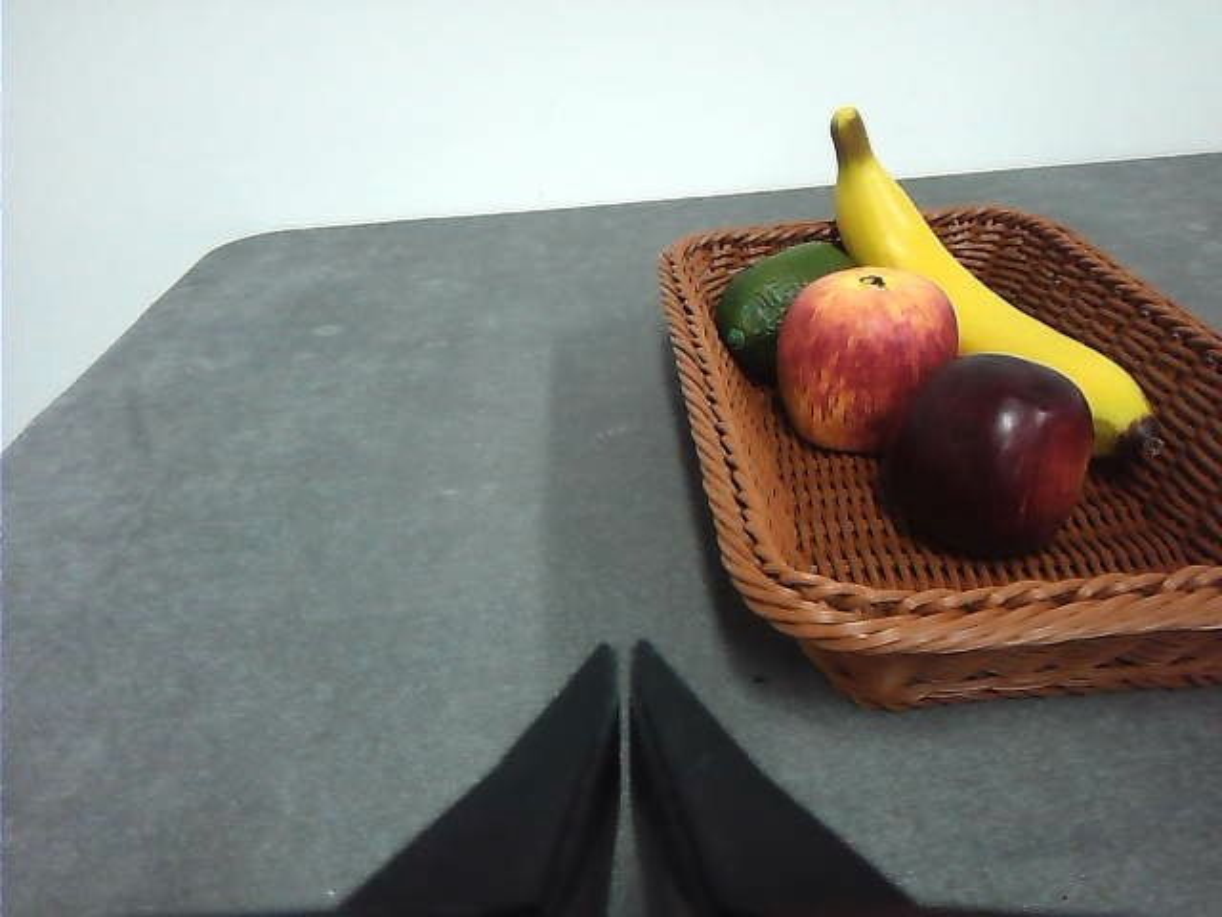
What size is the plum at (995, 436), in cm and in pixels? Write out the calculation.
Actual size ~ 6.6 cm
Opposite edges: (957, 553), (1021, 359)
Size in the image = sqrt((1021 - 957)**2 + (553 - 359)**2) = 204 px
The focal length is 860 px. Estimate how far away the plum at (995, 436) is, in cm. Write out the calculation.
Depth = focal length * actual size / size in the image = 860 * 6.6 / 204 = 27.8 cm
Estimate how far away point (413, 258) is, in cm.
63.1
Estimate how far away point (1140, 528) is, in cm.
30.7
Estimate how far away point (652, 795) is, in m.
0.096
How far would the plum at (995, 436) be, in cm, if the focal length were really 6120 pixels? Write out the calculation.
Depth = focal length * actual size / size in the image = 6120 * 6.6 / 204 = 198.0 cm
